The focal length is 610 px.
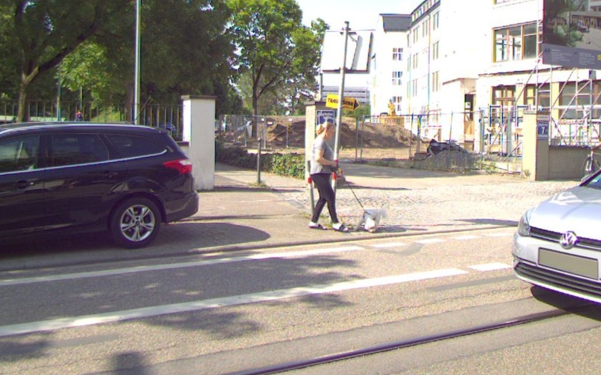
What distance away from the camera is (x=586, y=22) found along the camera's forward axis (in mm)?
19790

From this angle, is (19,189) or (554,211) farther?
(19,189)

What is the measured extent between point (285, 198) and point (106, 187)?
469 centimetres

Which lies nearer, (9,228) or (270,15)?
(9,228)

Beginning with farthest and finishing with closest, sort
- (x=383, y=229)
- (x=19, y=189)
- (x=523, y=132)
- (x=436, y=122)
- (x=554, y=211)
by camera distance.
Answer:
(x=436, y=122) > (x=523, y=132) > (x=383, y=229) > (x=19, y=189) > (x=554, y=211)

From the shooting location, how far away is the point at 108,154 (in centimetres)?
749

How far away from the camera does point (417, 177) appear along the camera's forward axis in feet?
54.7

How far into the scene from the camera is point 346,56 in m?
9.78

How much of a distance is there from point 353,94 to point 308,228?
215 cm

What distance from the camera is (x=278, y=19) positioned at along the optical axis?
40838mm

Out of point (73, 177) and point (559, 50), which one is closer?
point (73, 177)

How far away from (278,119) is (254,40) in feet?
24.7

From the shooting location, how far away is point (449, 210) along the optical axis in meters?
11.5

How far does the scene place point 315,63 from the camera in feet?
32.8

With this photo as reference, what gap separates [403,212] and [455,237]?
7.72 ft

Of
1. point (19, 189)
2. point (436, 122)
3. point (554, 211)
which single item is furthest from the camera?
point (436, 122)

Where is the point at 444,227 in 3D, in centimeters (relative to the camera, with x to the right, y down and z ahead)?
(229, 59, 993)

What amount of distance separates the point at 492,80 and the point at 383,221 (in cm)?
3857

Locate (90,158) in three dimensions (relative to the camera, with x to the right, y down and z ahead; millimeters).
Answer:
(-2493, -338, 7272)

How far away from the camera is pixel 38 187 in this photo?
7025 mm

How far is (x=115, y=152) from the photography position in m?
7.61

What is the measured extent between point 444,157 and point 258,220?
16.9m

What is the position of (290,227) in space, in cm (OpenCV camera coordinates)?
(-16, 55, 904)
